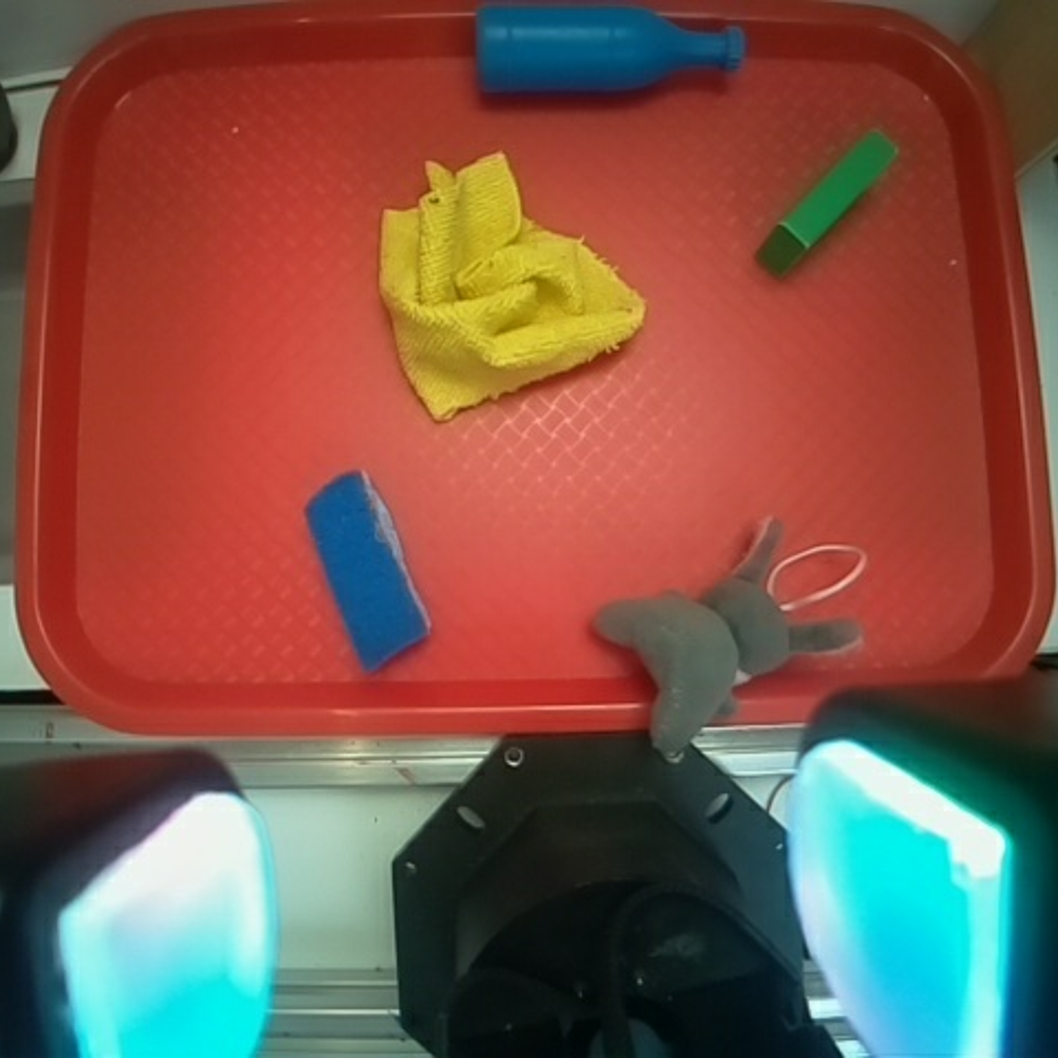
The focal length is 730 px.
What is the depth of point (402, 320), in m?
0.275
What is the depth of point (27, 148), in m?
0.307
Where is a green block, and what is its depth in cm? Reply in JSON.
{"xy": [829, 201], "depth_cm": 27.8}
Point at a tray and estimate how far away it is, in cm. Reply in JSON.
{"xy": [199, 331], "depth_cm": 29.5}
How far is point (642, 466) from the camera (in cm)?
29.4
